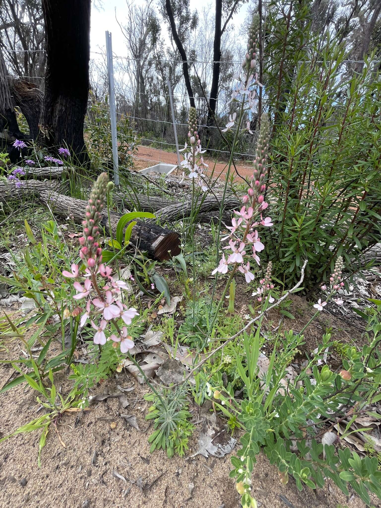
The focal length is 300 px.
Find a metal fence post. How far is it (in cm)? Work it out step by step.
Position in the image: (111, 101)
Edge pixels: (107, 30), (118, 185)
Size in the image = √((118 - 107)² + (185 - 30)²) = 155 px
Real size ≈ 124.3 cm
Depth = focal length · real size / size in the image = 300 · 124.3 / 155 = 240.6 cm
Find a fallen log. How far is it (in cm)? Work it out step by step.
Position in the image: (140, 231)
Edge pixels: (39, 194), (180, 250)
Size in the image = √((180 - 39)² + (250 - 194)²) = 152 px
Real size ≈ 75.9 cm
Depth = focal length · real size / size in the image = 300 · 75.9 / 152 = 149.8 cm
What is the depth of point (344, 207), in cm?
118.2
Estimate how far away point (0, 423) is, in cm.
96.5
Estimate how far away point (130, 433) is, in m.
0.977
